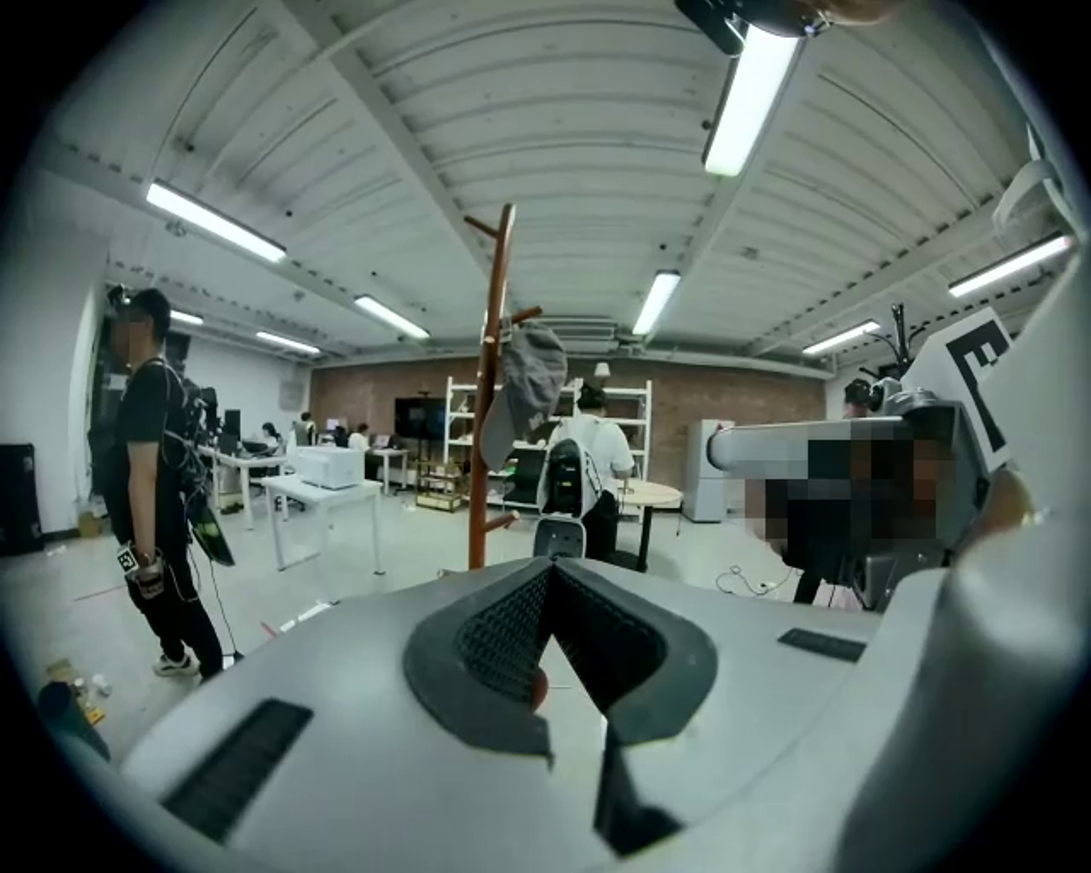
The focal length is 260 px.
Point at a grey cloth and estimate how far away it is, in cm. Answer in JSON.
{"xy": [532, 362], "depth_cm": 40.5}
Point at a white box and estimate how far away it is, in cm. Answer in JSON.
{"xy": [334, 468], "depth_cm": 137.9}
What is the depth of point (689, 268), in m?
1.835
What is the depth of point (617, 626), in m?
0.068
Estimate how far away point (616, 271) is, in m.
2.293
